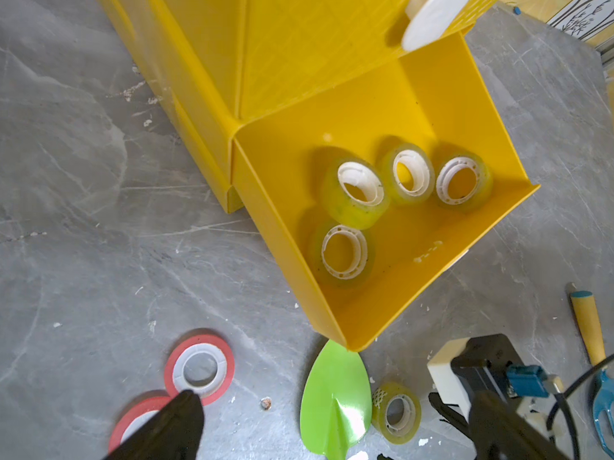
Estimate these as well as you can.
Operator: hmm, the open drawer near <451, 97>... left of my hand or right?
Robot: right
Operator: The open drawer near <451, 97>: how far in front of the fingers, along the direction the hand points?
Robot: 199 millimeters
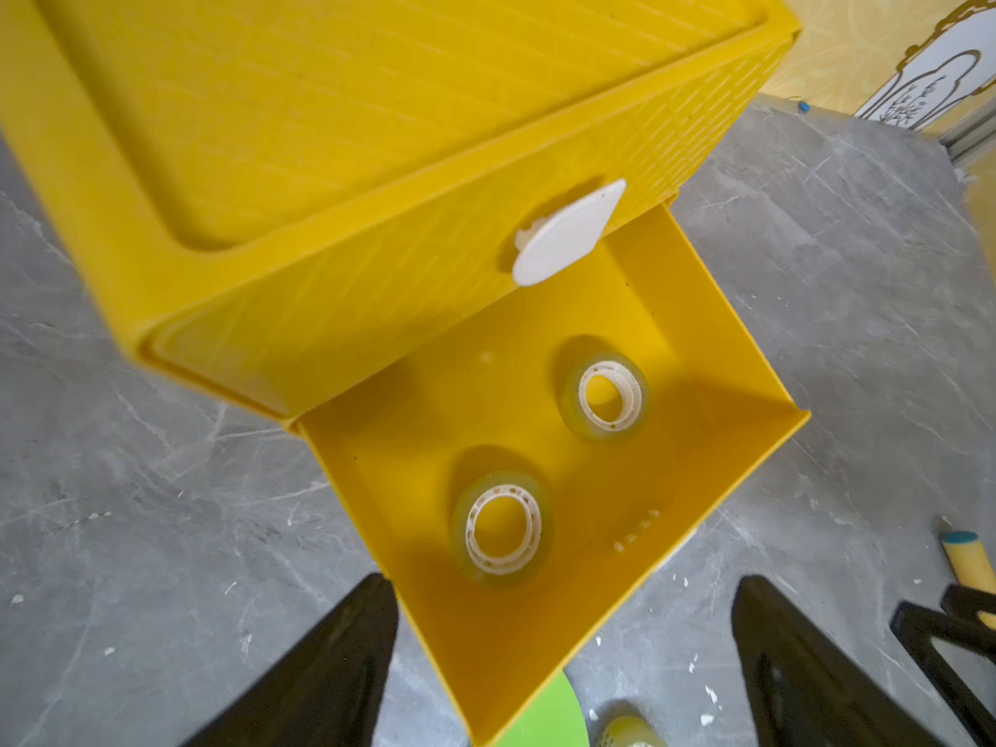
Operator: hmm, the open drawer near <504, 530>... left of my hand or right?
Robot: left
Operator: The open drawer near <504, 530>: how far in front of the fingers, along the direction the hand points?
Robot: 83 millimeters
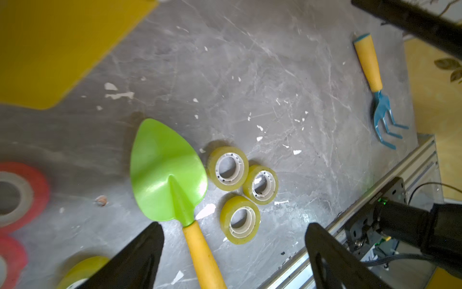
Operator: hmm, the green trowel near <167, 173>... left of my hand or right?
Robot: left
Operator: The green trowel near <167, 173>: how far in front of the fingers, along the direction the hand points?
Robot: 77 millimeters
